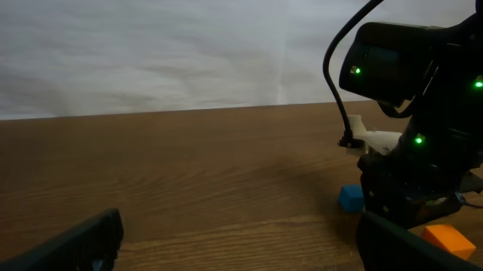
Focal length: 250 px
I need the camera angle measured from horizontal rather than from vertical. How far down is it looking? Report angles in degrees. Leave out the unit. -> 29
